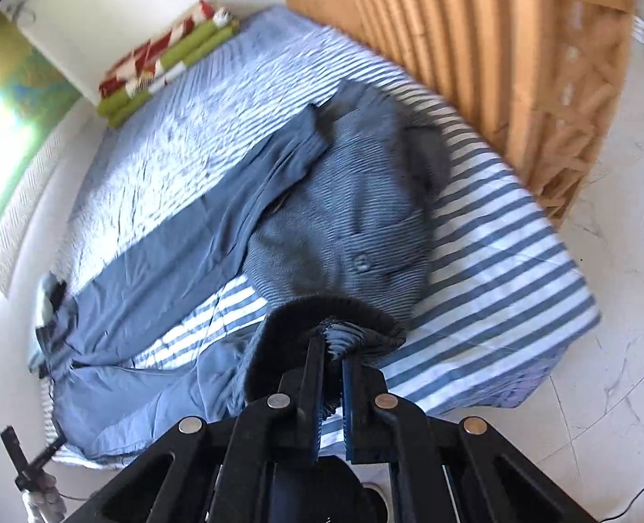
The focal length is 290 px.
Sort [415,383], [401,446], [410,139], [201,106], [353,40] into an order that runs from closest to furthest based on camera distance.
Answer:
[401,446]
[415,383]
[410,139]
[353,40]
[201,106]

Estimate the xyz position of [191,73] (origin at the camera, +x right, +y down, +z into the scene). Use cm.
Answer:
(-59.3, -84.6, 98.3)

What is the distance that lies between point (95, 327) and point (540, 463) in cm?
105.8

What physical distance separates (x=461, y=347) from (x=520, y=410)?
50.3cm

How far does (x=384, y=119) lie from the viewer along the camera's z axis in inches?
10.02

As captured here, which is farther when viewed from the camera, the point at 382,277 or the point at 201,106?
the point at 201,106

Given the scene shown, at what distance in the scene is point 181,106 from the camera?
747 millimetres

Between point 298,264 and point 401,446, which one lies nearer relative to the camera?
point 401,446

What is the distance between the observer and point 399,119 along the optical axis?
25.6cm

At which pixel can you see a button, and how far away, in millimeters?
[362,262], 249 millimeters

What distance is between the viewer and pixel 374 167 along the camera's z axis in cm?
25.0

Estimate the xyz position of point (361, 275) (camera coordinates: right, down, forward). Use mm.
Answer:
(34, 12, 249)

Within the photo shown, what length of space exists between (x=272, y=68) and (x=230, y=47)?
0.619m

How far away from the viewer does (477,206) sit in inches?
10.43

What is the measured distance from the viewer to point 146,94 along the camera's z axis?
1098 mm

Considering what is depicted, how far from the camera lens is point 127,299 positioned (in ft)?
1.398

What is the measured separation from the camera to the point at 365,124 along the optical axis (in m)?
0.258

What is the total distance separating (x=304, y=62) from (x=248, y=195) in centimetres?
42.9
